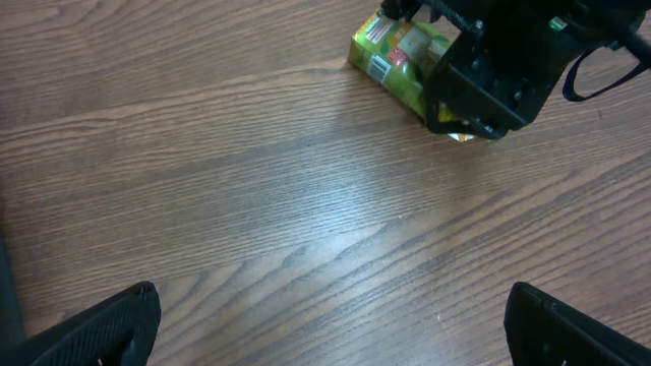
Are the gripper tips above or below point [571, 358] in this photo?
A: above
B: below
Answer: A
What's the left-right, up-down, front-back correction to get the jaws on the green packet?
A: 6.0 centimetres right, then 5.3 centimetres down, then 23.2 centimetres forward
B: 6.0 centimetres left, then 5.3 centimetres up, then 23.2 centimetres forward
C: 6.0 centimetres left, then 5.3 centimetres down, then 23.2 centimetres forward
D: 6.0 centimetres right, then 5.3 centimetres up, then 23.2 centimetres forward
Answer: D
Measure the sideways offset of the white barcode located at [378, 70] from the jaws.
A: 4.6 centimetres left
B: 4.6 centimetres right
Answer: B
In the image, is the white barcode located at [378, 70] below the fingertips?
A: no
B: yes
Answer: A
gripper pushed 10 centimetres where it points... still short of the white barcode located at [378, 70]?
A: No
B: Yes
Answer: B
